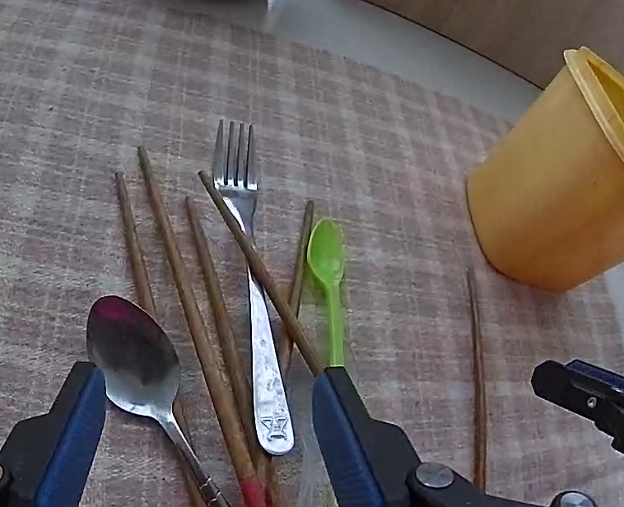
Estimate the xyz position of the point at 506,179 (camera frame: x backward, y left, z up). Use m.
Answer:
(-0.335, -0.138, 0.050)

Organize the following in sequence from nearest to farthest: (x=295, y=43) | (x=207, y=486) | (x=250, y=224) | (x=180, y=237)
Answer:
(x=207, y=486)
(x=180, y=237)
(x=250, y=224)
(x=295, y=43)

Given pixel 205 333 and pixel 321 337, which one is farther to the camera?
pixel 321 337

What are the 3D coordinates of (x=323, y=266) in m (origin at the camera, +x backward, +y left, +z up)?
(-0.266, -0.006, -0.007)

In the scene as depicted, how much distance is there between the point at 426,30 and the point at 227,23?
270 mm

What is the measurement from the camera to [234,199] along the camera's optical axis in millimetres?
269

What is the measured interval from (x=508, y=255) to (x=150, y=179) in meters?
0.243

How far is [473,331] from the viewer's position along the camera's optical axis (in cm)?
31.2

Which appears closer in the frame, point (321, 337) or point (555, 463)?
point (321, 337)

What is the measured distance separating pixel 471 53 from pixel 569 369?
0.441m

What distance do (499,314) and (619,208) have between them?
4.35 inches

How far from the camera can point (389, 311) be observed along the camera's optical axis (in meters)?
0.286

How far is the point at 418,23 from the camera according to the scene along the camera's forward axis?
0.521m

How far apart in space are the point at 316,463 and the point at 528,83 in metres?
0.579

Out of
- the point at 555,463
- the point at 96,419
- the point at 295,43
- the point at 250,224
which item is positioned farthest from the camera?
the point at 295,43

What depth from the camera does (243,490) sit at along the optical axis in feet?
0.597

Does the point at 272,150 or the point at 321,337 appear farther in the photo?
the point at 272,150

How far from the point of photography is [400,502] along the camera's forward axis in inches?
2.99

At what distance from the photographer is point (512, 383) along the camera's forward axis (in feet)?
1.015

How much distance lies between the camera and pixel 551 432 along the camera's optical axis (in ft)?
1.008

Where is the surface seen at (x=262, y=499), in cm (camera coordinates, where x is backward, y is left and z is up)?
(-18.1, 1.6, -9.6)

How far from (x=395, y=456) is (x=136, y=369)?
0.134m

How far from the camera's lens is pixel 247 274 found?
9.93 inches
